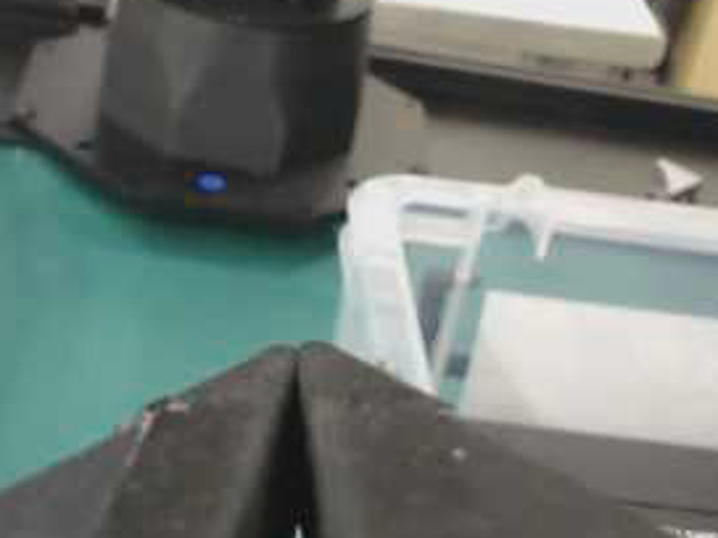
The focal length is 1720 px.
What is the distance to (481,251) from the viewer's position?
1.643 ft

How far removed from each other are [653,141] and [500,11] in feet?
0.68

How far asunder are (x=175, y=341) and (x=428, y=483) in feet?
1.97

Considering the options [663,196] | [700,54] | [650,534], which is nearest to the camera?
[650,534]

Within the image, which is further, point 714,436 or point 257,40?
point 257,40

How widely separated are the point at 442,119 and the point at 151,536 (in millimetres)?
860

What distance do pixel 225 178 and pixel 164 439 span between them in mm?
685

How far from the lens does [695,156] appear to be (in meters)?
0.97

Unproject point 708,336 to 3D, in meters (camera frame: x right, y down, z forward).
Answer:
(0.105, 0.020, 0.517)

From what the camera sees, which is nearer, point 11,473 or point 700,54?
point 11,473

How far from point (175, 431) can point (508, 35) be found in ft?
3.42

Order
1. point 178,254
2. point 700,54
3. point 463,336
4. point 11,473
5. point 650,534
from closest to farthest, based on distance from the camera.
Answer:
point 650,534 < point 463,336 < point 11,473 < point 178,254 < point 700,54

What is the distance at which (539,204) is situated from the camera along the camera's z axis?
0.50 meters

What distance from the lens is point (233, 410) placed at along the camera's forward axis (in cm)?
12.9

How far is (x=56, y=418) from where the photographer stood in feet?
2.10

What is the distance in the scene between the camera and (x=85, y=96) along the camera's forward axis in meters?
0.86

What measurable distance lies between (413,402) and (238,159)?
67.9 centimetres

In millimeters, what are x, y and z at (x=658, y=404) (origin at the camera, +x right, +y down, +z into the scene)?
(91, 42, 526)

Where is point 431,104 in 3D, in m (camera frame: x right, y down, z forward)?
(0.041, -0.093, 0.968)

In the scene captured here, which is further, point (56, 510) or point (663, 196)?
point (663, 196)

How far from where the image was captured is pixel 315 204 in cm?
79.9

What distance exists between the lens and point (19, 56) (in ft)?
3.02

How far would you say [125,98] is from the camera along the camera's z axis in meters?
0.81
